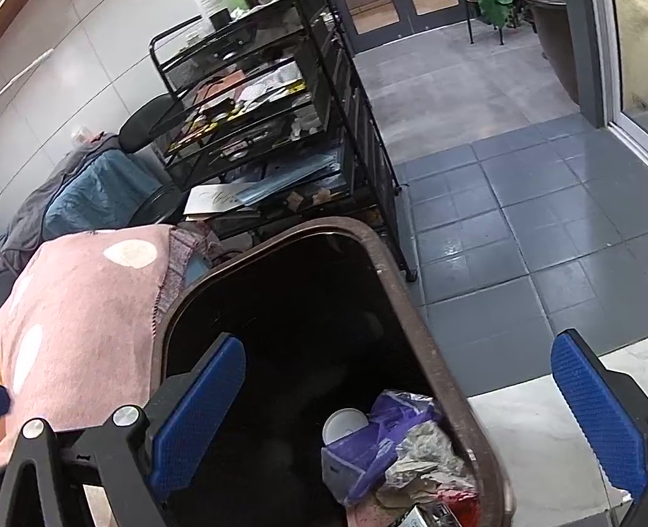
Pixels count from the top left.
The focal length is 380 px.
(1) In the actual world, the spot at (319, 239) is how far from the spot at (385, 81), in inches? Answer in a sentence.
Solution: Measured in 3D, the distance from the spot at (319, 239) to the spot at (385, 81) is 109 in.
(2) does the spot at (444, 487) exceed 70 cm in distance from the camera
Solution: nope
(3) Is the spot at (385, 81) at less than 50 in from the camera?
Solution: nope
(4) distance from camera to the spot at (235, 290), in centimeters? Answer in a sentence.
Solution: The depth of the spot at (235, 290) is 34 cm.
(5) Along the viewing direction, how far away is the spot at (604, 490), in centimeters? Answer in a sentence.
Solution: The camera sees the spot at (604, 490) at a depth of 47 cm.
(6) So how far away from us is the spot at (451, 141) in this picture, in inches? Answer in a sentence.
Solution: From the viewpoint of this photo, the spot at (451, 141) is 66 in away.
